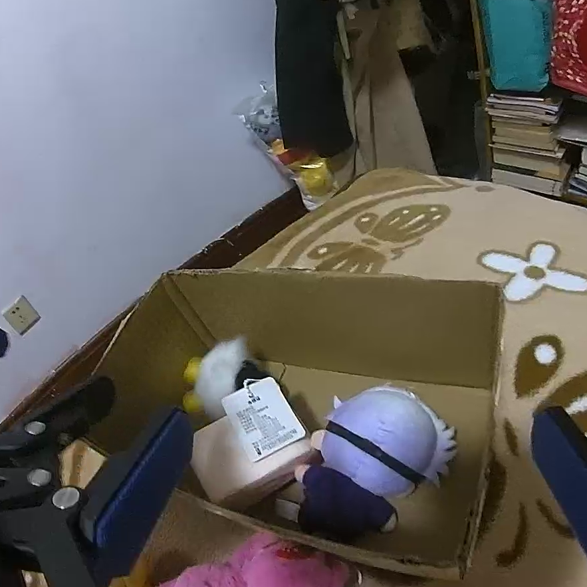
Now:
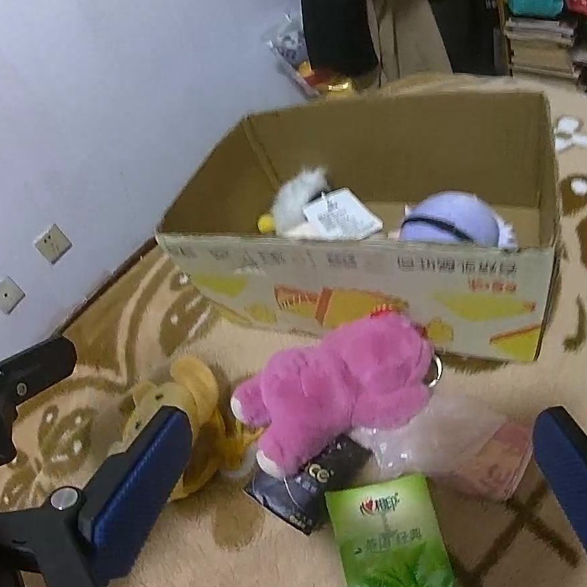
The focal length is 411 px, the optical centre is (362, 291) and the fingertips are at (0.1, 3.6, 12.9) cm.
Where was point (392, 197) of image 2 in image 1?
[330, 367]
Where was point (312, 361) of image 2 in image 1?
out of view
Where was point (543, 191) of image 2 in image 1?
[494, 378]
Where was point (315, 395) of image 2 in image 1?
out of view
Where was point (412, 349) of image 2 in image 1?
out of view
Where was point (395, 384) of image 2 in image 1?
out of view
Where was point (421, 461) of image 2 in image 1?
out of view
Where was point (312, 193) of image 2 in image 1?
[237, 376]
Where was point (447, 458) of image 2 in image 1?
out of view
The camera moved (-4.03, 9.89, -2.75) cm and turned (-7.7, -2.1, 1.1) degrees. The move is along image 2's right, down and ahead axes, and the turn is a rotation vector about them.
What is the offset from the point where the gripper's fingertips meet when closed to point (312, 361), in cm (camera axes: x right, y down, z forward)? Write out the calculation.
Same point in image 1: out of view, so can't triangulate
Estimated depth ≈ 21.2 cm
Right of the camera = (x − centre x) × depth / focal length = (312 − 362) × 21.2 / 411 = -2.6 cm
Down from the camera = (y − centre y) × depth / focal length = (361 − 291) × 21.2 / 411 = 3.6 cm
From the fingertips = (right, down, depth) − fingertips = (-2.6, 3.6, 21.2) − (0.1, 3.6, 12.9) = (-2.7, 0.0, 8.3) cm
If I closed now, would that point be between the fingertips? no
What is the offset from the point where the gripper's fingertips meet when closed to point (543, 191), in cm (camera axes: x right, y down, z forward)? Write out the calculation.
Same point in image 1: (494, 378)
Lens distortion: too large to triangulate
Estimated depth ≈ 26.4 cm
Right of the camera ≈ 12.8 cm
Down from the camera ≈ -7.1 cm
From the fingertips = (right, down, depth) − fingertips = (12.8, -7.1, 26.4) − (0.1, 3.6, 12.9) = (12.7, -10.7, 13.5) cm
If I closed now, would that point be between the fingertips? no
